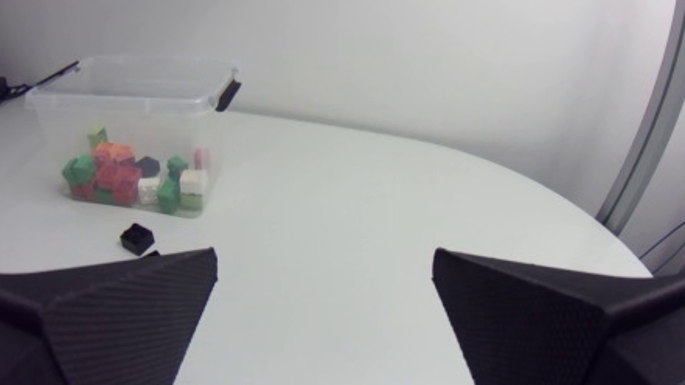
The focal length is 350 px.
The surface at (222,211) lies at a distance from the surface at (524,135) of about 26 inches.
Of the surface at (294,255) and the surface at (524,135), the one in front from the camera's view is the surface at (294,255).
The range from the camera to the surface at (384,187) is 23 inches.
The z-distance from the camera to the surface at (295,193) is 21 inches.
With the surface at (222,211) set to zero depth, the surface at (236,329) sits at -6 inches.
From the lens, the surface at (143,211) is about 17 inches away.
